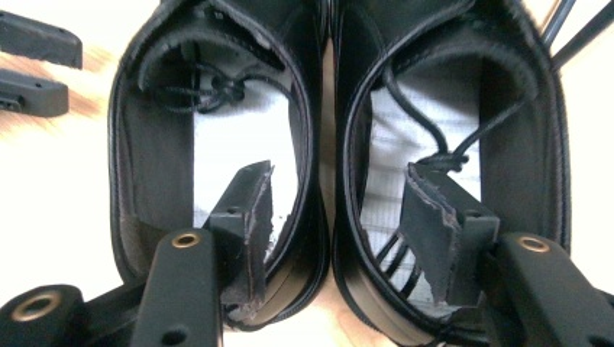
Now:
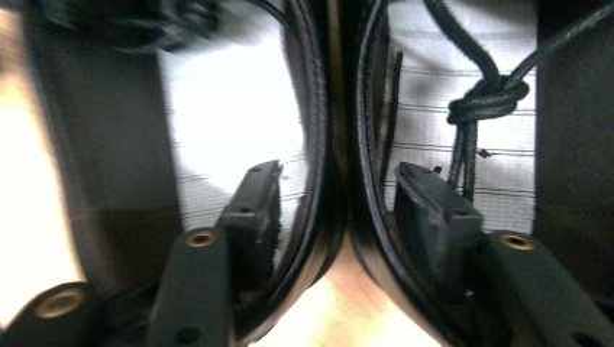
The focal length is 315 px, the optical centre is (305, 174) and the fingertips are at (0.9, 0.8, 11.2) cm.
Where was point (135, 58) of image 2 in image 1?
[177, 115]
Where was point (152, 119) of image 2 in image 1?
[180, 162]
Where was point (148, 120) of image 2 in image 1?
[177, 162]
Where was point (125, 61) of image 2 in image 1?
[170, 117]
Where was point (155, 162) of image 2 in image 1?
[178, 195]
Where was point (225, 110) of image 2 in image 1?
[235, 160]
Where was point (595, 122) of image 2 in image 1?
[519, 187]
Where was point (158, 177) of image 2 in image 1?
[178, 207]
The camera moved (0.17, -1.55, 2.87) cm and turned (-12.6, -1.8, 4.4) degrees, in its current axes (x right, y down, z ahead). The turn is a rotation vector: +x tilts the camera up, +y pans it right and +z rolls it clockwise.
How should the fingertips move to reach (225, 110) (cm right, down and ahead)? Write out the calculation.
Match in image 1: (235, 160)
Lens distortion: small
With the camera's turn undone = (235, 160) rotated by (12.6, 1.8, -4.4) degrees = (240, 94)
Parallax in y = 94 - 110 = -16 px
Pixels from centre = 94 - 174 = -80 px
Depth = (focal length * move down - pixels from centre * move ahead) / parallax = (315 * (-1.55) - (-80) * 2.87) / (-16) = (-488.25 - (-229.6)) / (-16) = -258.65 / (-16) = 16.2 cm
Right of the camera = (x - centre x) * depth / focal length = (225 - 305) * 16.2 / 315 = -4.1 cm
Down from the camera = (y - centre y) * depth / focal length = (110 - 174) * 16.2 / 315 = -3.3 cm
From the fingertips = (right, down, depth) - fingertips = (-4.1, -3.3, 16.2) - (0.9, 0.8, 11.2) = (-5.0, -4.1, 5.0) cm
Between the fingers? no
